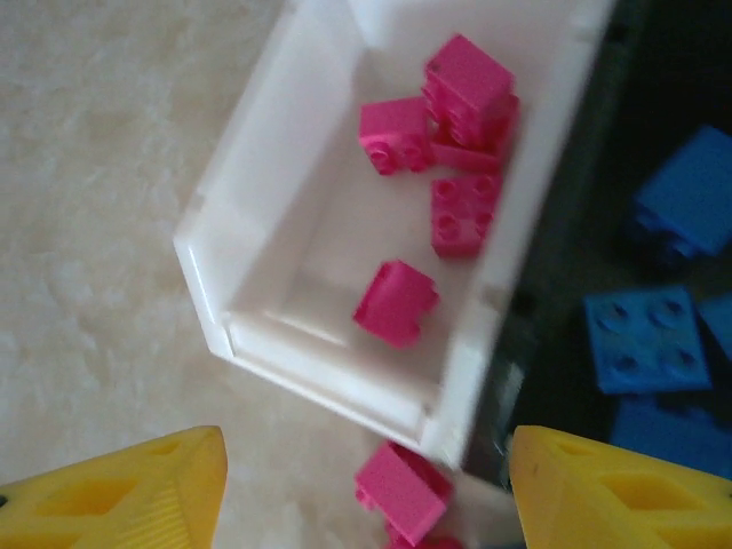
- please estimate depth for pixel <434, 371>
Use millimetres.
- roughly 203 millimetres
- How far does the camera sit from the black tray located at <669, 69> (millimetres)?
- roughly 166 millimetres
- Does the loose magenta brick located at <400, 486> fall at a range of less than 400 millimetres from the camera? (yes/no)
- yes
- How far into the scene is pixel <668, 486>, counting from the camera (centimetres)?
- roughly 6.8 centimetres
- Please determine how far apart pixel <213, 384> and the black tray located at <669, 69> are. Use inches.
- roughly 9.7 inches
